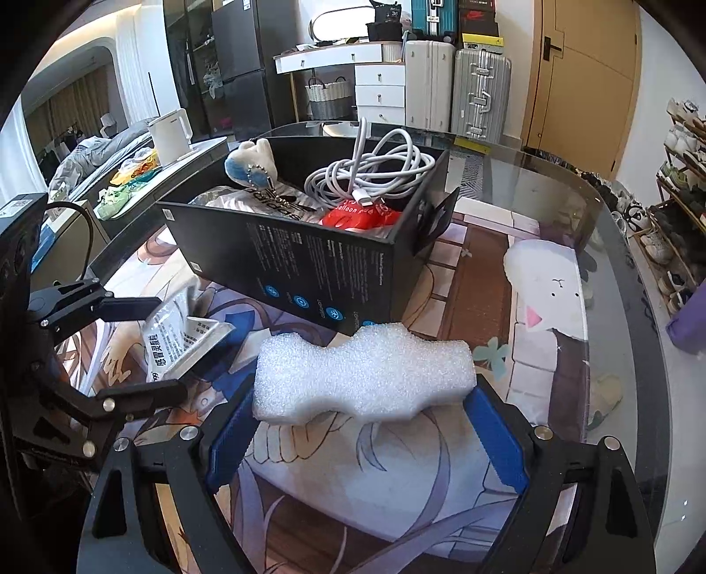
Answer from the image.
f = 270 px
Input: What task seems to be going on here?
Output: The gripper is holding a piece of white foam in front of an open box, perhaps to pack it or after taking it out.
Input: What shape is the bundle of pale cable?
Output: It is wound into loose, rounded loops.
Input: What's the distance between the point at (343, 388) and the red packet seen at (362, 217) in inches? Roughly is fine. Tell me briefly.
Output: Looks like 5 inches.
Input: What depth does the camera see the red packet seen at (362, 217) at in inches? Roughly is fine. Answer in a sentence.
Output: I'd estimate 7 inches.
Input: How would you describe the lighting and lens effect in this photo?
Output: Bright indoor lighting with wide-angle, fisheye distortion.
